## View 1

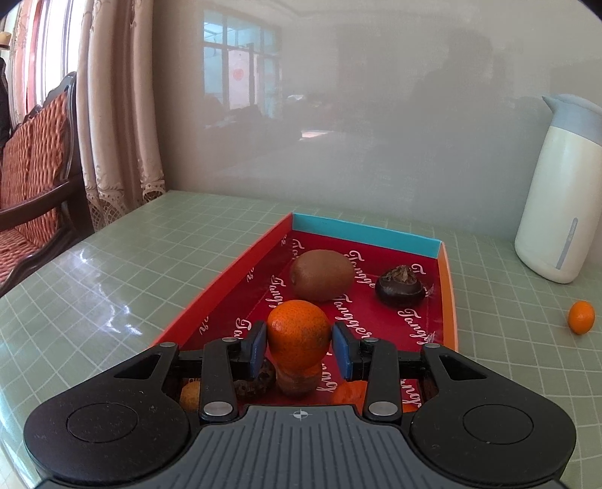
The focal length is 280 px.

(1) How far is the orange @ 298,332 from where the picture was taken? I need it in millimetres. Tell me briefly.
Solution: The camera is separated from the orange @ 298,332 by 130 mm.
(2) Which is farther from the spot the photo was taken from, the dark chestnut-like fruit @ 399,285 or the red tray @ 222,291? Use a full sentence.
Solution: Seen from the camera, of the dark chestnut-like fruit @ 399,285 and the red tray @ 222,291 the further one is the dark chestnut-like fruit.
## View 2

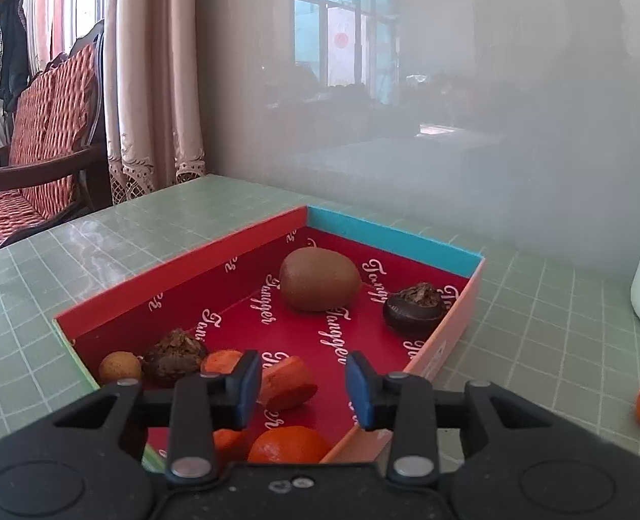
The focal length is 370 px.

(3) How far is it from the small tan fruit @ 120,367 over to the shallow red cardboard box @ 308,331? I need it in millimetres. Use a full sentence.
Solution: The distance separating the small tan fruit @ 120,367 and the shallow red cardboard box @ 308,331 is roughly 131 mm.
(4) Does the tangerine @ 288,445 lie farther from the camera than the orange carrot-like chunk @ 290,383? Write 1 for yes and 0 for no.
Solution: 0
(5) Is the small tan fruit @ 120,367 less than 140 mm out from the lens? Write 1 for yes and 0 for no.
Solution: 0
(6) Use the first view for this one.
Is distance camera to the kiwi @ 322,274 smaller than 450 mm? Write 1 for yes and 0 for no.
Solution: 1
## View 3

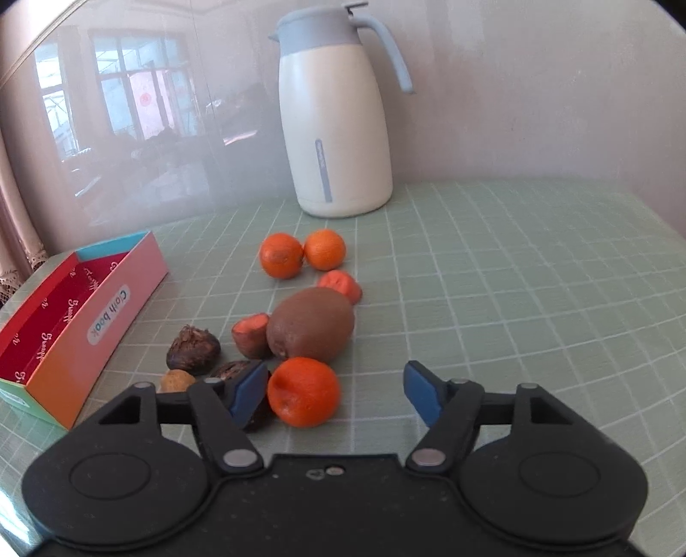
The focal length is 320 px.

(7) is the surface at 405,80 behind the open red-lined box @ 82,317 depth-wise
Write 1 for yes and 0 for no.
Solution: 1
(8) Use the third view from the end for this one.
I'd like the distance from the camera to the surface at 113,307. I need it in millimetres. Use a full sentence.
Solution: The distance from the camera to the surface at 113,307 is 243 mm.
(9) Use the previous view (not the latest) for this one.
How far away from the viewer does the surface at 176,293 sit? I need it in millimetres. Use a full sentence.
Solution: The distance from the camera to the surface at 176,293 is 245 mm.
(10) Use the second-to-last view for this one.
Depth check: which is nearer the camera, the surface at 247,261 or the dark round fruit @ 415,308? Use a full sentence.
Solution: Of the surface at 247,261 and the dark round fruit @ 415,308, the lower depth value goes to the dark round fruit @ 415,308.
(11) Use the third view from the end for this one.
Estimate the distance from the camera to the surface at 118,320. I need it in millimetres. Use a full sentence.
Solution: The z-distance from the camera to the surface at 118,320 is 228 mm.
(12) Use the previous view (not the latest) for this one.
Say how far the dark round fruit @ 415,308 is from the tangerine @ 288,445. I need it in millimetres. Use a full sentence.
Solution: Measured point to point, the dark round fruit @ 415,308 and the tangerine @ 288,445 are 141 mm apart.
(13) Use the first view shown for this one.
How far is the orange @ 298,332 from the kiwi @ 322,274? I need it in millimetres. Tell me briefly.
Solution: The orange @ 298,332 and the kiwi @ 322,274 are 116 mm apart.
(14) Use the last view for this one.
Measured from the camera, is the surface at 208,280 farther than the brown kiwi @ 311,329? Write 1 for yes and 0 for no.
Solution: 1
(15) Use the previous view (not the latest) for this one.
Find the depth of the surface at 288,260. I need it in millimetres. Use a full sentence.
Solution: Relative to the camera, the surface at 288,260 sits at a depth of 278 mm.
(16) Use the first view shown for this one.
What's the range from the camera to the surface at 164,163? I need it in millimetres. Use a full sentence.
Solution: The surface at 164,163 appears at a camera distance of 594 mm.
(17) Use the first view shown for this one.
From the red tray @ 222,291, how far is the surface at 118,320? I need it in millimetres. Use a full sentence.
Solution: The distance of the red tray @ 222,291 from the surface at 118,320 is about 127 mm.
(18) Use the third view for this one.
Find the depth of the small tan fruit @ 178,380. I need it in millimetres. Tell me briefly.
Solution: The small tan fruit @ 178,380 sits 184 mm from the camera.
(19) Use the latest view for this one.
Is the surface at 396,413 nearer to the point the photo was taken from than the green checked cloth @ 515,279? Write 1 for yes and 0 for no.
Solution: 1
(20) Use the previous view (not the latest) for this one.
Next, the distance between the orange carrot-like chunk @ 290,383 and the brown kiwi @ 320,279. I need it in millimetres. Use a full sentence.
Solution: In the real scene, the orange carrot-like chunk @ 290,383 and the brown kiwi @ 320,279 are separated by 94 mm, point to point.
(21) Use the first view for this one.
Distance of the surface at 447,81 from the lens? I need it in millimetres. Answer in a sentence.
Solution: The distance from the camera to the surface at 447,81 comes out to 323 mm.
